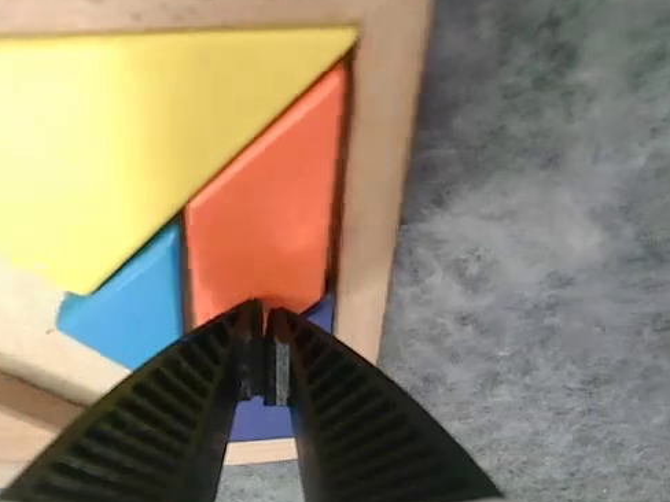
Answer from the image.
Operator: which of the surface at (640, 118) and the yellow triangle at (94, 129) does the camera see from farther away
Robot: surface at (640, 118)
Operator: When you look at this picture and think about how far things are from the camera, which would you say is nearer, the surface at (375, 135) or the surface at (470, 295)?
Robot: surface at (375, 135)
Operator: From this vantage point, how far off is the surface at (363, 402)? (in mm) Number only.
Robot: 101
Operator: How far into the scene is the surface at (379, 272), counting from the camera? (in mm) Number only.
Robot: 124
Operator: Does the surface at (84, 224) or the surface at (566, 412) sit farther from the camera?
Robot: surface at (566, 412)
